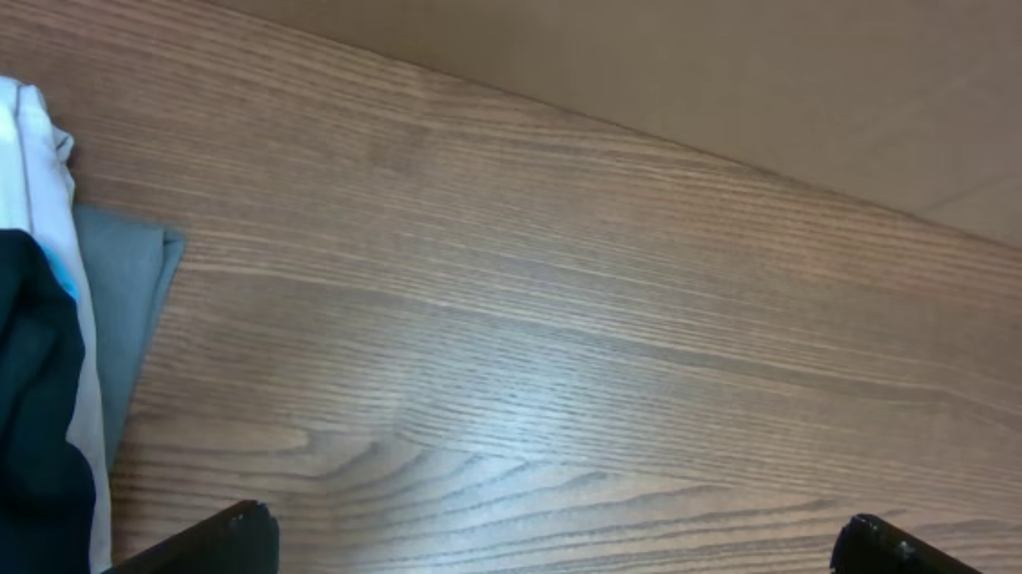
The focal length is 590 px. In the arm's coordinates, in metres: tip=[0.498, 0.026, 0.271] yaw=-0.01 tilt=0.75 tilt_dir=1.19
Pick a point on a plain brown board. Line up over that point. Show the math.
Plain brown board: at (926, 105)
Spot straight below the gripper: (407, 482)
Gap right in the image ~ 0.297 m
Gap up in the image ~ 0.239 m
Image right, in the arm's axes = (cos(yaw), sin(yaw)) = (cos(-0.01), sin(-0.01)) = (1.000, -0.010)
Image up, in the arm's axes = (-sin(yaw), cos(yaw)) = (0.010, 1.000)
Move = gap right * image right + gap up * image up = 0.297 * (1.000, -0.010) + 0.239 * (0.010, 1.000) = (0.299, 0.236) m
New position = tip + move = (0.498, 0.026) + (0.299, 0.236) = (0.797, 0.262) m
Distance to move = sqrt(0.299**2 + 0.236**2) = 0.381 m
Lined up before the move (within 0.02 m)? 0.381 >= 0.02, so no
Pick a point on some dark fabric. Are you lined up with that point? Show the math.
Dark fabric: at (37, 486)
Spot straight below the gripper: (407, 482)
Gap right in the image ~ -0.146 m
Gap up in the image ~ 0.001 m
Image right, in the arm's axes = (cos(yaw), sin(yaw)) = (cos(-0.01), sin(-0.01)) = (1.000, -0.010)
Image up, in the arm's axes = (-sin(yaw), cos(yaw)) = (0.010, 1.000)
Move = gap right * image right + gap up * image up = -0.146 * (1.000, -0.010) + 0.001 * (0.010, 1.000) = (-0.146, 0.002) m
New position = tip + move = (0.498, 0.026) + (-0.146, 0.002) = (0.352, 0.028) m
Distance to move = sqrt((-0.146)**2 + 0.002**2) = 0.146 m
Lined up (within 0.02 m)? 0.146 >= 0.02, so no
